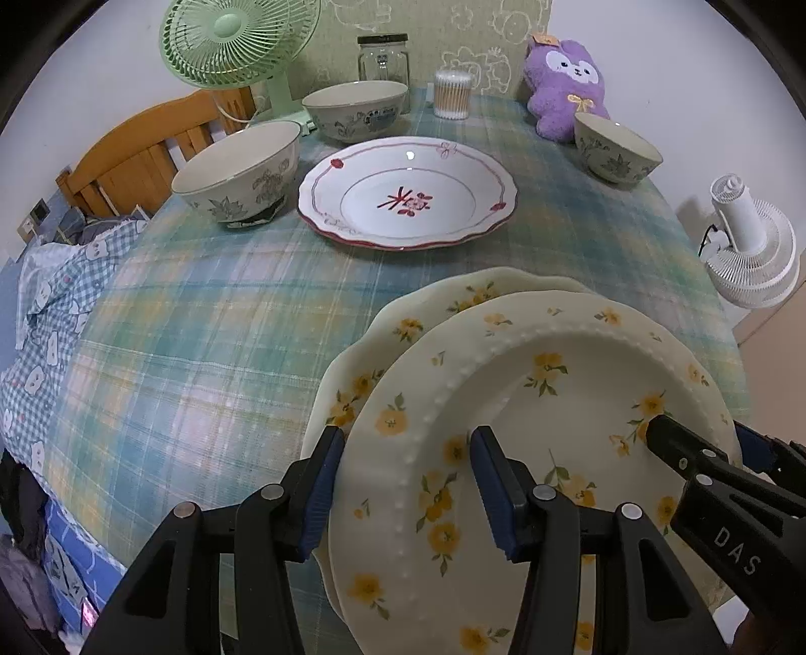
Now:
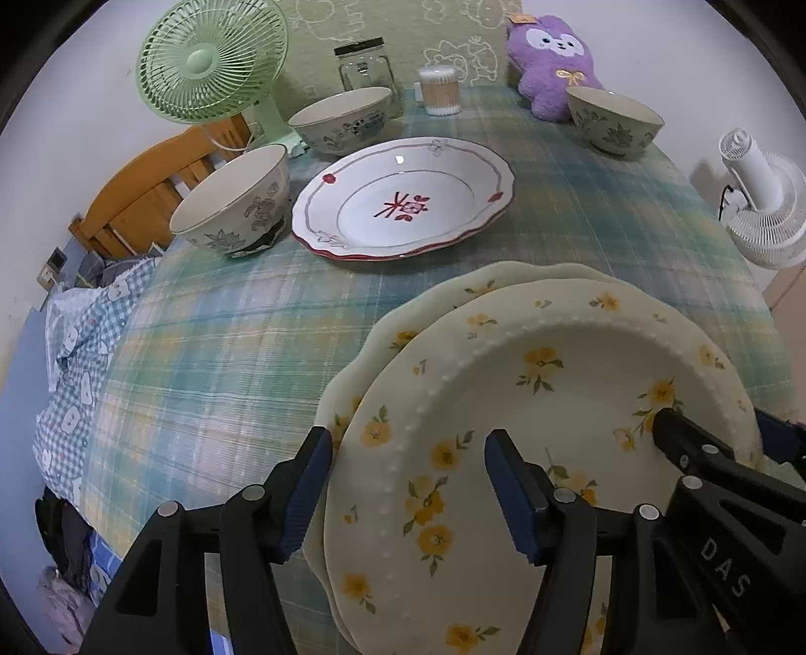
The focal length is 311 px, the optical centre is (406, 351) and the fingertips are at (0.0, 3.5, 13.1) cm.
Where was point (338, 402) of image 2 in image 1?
[340, 382]
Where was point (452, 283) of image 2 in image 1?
[456, 280]
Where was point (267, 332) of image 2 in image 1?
[261, 305]
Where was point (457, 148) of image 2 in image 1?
[465, 154]
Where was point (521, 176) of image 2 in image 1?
[520, 189]
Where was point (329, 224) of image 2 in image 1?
[333, 207]
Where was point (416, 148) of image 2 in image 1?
[425, 147]
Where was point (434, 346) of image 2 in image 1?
[453, 339]
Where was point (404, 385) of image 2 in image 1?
[423, 374]
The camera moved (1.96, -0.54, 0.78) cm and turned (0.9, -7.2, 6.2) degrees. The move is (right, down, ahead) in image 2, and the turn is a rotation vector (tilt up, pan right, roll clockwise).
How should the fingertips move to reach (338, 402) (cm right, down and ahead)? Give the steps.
Match in image 1: (340, 382)
Lens distortion: small
Without the rotation = (340, 382) rotated by (-0.9, 7.2, -6.2) degrees = (384, 391)
Parallax in x = 384 − 338 = 46 px
Pixels from centre = 384 − 406 = -22 px
Depth = (focal length × move right − pixels from centre × move ahead) ÷ parallax = (311 × 1.96 − (-22) × 0.78) ÷ 46 = (609.56 − (-17.16)) ÷ 46 = 626.72 ÷ 46 = 13.6 cm
Right of the camera = (x − centre x) × depth ÷ focal length = (338 − 406) × 13.6 ÷ 311 = -3.0 cm
Down from the camera = (y − centre y) × depth ÷ focal length = (402 − 351) × 13.6 ÷ 311 = 2.2 cm
From the fingertips = (right, down, depth) − fingertips = (-3.0, 2.2, 13.6) − (0.0, 3.5, 13.1) = (-3.0, -1.3, 0.5) cm
Would closing now pinch that exact spot? maybe
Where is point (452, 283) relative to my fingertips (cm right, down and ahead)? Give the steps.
Match in image 1: (456, 280)
Lens distortion: small
Without the rotation = (456, 280) rotated by (-0.9, 7.2, -6.2) degrees = (489, 276)
Parallax in x = 489 − 452 = 37 px
Pixels from centre = 489 − 406 = 83 px
Depth = (focal length × move right − pixels from centre × move ahead) ÷ parallax = (311 × 1.96 − 83 × 0.78) ÷ 37 = (609.56 − 64.74) ÷ 37 = 544.82 ÷ 37 = 14.7 cm
Right of the camera ≈ 2.3 cm
Down from the camera ≈ -3.3 cm
From the fingertips = (right, down, depth) − fingertips = (2.3, -3.3, 14.7) − (0.0, 3.5, 13.1) = (2.3, -6.8, 1.6) cm
Would closing now pinch that exact spot? no
